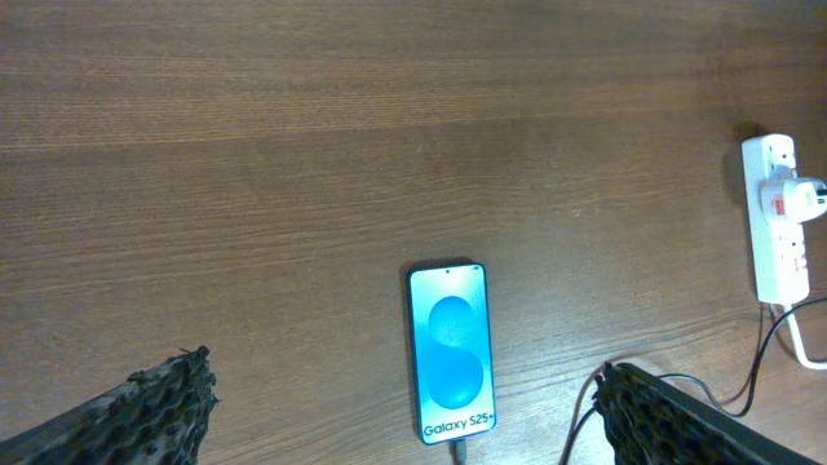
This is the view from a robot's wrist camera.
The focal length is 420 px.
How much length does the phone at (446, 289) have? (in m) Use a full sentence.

At full length, the phone at (446, 289) measures close to 0.154 metres.

